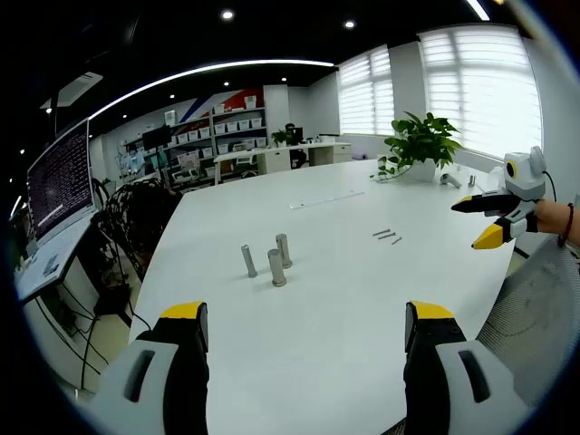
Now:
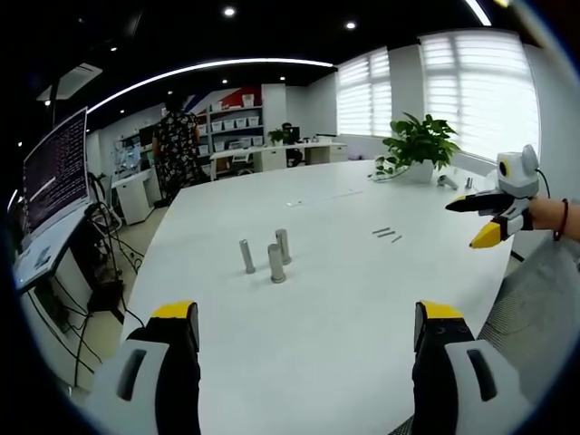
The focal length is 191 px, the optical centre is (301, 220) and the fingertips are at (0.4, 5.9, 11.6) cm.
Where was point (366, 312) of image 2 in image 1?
[364, 314]
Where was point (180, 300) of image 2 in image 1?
[190, 300]
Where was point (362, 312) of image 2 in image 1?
[361, 314]
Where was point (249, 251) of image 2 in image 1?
[250, 256]
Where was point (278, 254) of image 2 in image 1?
[278, 258]
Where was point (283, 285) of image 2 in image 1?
[284, 288]
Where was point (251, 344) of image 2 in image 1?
[253, 346]
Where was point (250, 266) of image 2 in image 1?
[252, 270]
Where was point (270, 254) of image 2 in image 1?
[270, 258]
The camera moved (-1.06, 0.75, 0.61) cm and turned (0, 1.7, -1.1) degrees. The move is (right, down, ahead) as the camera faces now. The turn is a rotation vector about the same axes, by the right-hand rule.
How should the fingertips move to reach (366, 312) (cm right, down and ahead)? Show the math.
Same point in image 1: (364, 314)
Lens distortion: large, but it has little effect on this depth
With the camera's turn undone = (364, 314) rotated by (0, -1.7, 1.1) degrees = (356, 314)
Disparity in x = 356 − 366 = -10 px
Pixels from centre = 356 − 301 = 55 px
Depth = (focal length × move right − pixels from centre × move ahead) ÷ disparity = (191 × (-1.06) − 55 × 0.61) ÷ (-10) = (-202.46 − 33.55) ÷ (-10) = -236.01 ÷ (-10) = 23.6 cm
Right of the camera ≈ 9.1 cm
Down from the camera ≈ 12.9 cm
From the fingertips = (right, down, depth) − fingertips = (9.1, 12.9, 23.6) − (0.4, 5.9, 11.6) = (8.7, 7.0, 12.0) cm
Between the fingers? no
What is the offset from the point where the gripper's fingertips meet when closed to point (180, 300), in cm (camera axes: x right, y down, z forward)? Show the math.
Same point in image 1: (190, 300)
Lens distortion: too large to triangulate
Estimated depth ≈ 25.5 cm
Right of the camera ≈ -20.4 cm
Down from the camera ≈ 13.5 cm
From the fingertips = (right, down, depth) − fingertips = (-20.4, 13.5, 25.5) − (0.4, 5.9, 11.6) = (-20.8, 7.6, 13.9) cm
Between the fingers? no
